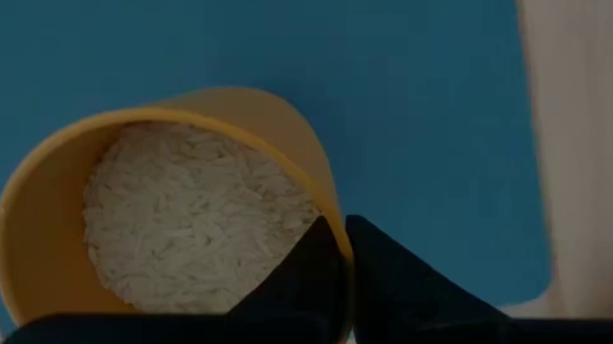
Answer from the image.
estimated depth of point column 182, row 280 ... 5 inches
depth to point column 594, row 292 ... 8 inches
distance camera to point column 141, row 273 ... 5 inches
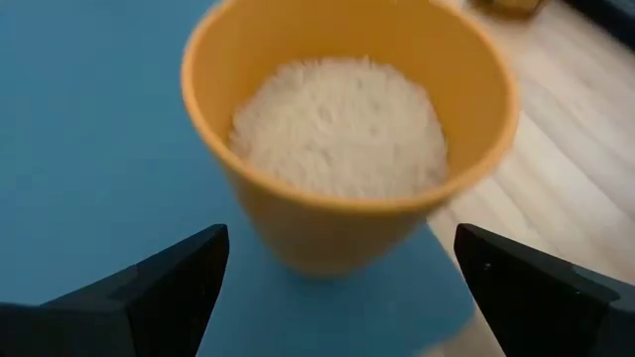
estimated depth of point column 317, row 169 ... 4 inches
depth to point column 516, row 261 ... 3 inches
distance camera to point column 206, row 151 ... 7 inches
